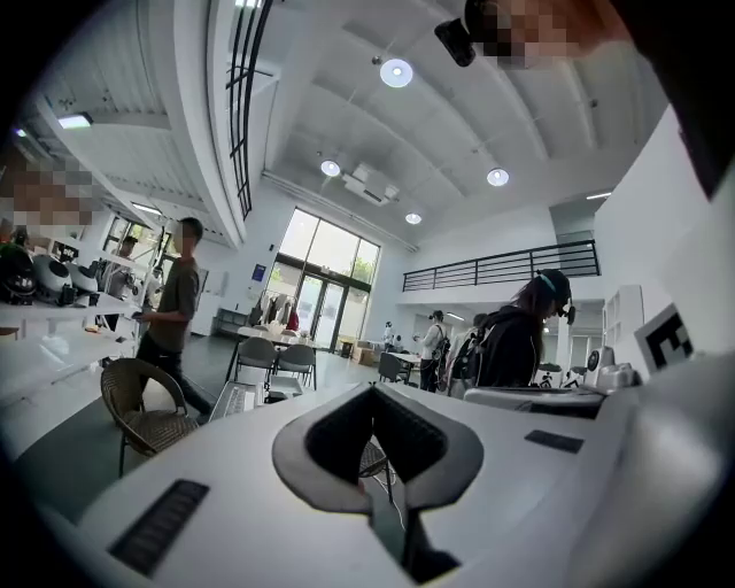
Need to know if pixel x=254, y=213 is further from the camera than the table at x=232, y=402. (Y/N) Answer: Y
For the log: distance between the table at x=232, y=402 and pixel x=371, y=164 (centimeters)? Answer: ~586.5 cm
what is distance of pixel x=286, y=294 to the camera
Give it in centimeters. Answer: ~478.7 cm
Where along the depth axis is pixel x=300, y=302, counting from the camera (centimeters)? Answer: ~502.2 cm
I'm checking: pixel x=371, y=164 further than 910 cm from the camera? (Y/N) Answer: N
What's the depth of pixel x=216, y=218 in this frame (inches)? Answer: ~92.4 in
